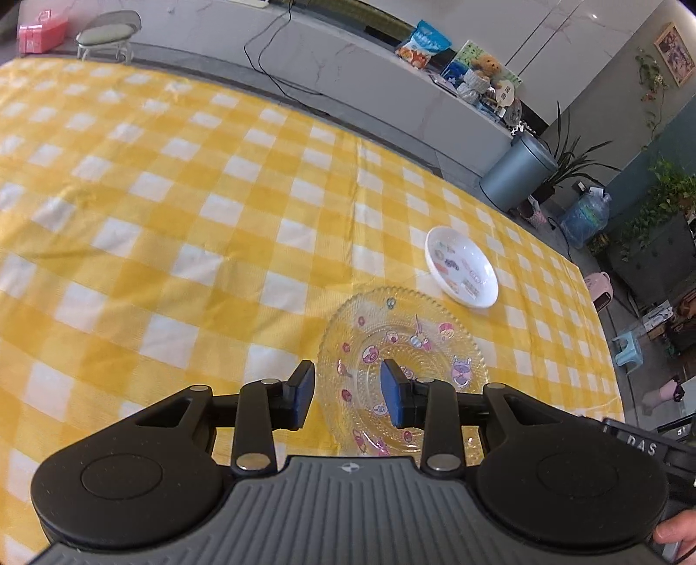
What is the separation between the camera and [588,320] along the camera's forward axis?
452 millimetres

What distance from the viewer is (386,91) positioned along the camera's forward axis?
128.6cm

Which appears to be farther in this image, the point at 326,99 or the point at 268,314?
the point at 326,99

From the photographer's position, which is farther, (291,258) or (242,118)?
(242,118)

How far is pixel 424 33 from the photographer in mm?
1180

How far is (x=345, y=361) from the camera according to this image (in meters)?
0.209

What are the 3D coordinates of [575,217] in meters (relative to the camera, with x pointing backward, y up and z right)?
(-1.827, 0.515, 1.579)

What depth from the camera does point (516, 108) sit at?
1.420m

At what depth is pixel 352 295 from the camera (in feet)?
0.799

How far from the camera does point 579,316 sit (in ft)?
1.443

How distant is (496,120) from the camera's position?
1405mm

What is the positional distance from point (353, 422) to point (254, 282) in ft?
0.363

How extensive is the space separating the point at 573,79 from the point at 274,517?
84.18 inches

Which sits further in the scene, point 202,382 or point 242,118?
point 242,118

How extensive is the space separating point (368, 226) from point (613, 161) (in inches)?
92.92

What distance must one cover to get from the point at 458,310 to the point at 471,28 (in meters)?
1.651

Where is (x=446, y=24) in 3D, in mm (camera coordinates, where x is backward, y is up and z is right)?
(-1145, 1311, 482)
